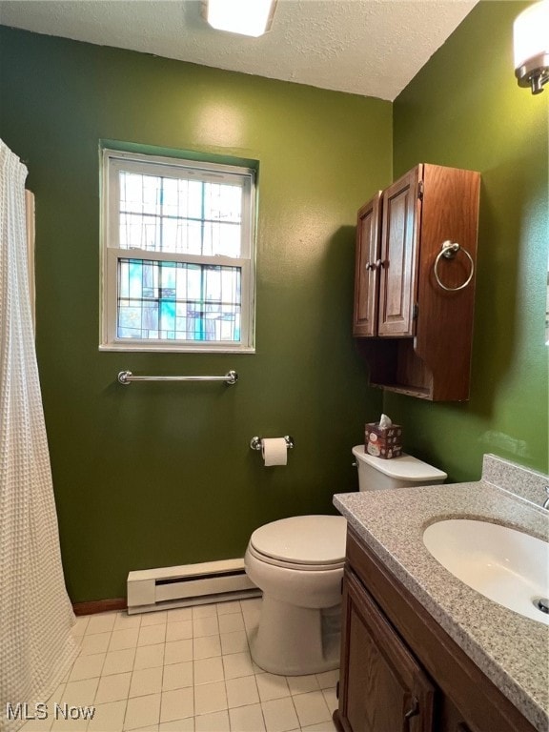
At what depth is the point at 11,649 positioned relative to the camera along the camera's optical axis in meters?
1.15

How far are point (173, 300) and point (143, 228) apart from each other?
14.4 inches

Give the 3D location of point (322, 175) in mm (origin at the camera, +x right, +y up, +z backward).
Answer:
(234, 926, -1729)

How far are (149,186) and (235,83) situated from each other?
610mm

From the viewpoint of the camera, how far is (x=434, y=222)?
4.04 ft

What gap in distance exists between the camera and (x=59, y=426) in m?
1.54

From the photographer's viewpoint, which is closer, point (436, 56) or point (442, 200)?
point (442, 200)

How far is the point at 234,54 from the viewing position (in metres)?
1.52

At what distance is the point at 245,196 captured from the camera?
5.84 ft

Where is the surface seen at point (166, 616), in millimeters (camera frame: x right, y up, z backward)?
(-490, -1133, -1607)

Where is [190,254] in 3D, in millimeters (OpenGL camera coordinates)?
(-400, 527, -1684)

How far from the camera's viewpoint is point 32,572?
127 centimetres

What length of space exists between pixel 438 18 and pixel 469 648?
1944mm

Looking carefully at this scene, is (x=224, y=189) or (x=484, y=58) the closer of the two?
(x=484, y=58)

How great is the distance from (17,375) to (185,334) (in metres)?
0.69

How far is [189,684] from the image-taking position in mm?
1272

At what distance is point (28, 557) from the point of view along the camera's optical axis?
124 cm

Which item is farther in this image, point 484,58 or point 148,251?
point 148,251

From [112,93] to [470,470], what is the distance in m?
2.10

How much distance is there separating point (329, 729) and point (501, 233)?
5.59 ft

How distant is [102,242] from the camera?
158 centimetres
